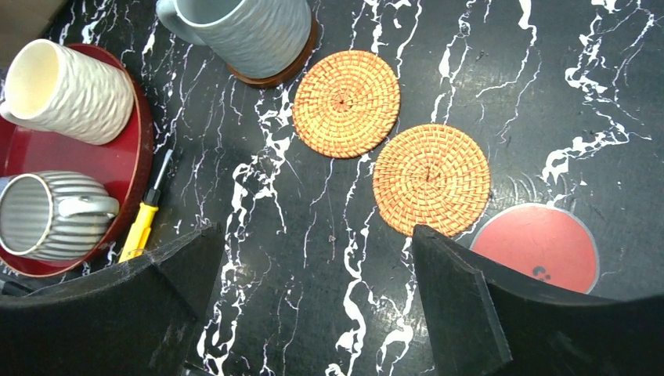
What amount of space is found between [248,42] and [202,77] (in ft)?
0.423

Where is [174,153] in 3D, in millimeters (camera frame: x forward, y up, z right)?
(396, 45, -186)

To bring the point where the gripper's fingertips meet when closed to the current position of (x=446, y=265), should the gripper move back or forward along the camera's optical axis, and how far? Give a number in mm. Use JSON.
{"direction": "back", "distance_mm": 44}

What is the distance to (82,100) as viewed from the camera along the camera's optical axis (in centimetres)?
37.0

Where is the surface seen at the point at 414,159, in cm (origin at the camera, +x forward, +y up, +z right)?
(29.4, 2.8, 7.1)

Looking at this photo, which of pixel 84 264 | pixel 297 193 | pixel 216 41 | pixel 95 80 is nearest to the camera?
pixel 216 41

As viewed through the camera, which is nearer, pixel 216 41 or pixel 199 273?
pixel 199 273

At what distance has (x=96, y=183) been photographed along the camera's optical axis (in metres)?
0.386

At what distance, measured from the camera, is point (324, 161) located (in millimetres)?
330

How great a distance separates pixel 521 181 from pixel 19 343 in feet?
0.971

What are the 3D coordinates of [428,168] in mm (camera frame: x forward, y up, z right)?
(290, 20, 82)

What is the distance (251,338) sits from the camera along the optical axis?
0.331 m

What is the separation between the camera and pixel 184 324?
0.111 m

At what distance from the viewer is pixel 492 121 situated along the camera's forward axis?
28.3 centimetres

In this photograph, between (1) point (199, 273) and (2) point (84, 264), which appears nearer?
(1) point (199, 273)

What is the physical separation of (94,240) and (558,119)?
0.471m

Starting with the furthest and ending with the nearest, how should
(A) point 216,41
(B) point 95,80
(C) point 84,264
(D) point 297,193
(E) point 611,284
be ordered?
(C) point 84,264 → (B) point 95,80 → (D) point 297,193 → (A) point 216,41 → (E) point 611,284

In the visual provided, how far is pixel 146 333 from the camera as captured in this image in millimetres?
88

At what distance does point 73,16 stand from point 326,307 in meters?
0.557

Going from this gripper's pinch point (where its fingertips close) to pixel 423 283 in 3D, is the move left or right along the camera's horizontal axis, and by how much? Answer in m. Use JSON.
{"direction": "right", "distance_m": 0.043}

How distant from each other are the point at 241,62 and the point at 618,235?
1.118 ft

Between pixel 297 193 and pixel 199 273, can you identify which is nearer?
pixel 199 273

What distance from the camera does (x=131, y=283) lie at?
83 mm

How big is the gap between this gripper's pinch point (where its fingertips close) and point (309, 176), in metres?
0.187

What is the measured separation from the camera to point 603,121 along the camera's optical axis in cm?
25.6

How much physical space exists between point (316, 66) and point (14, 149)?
1.589 ft

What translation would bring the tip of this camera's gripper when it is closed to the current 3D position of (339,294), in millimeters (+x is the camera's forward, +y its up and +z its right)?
(158, -76, 14)
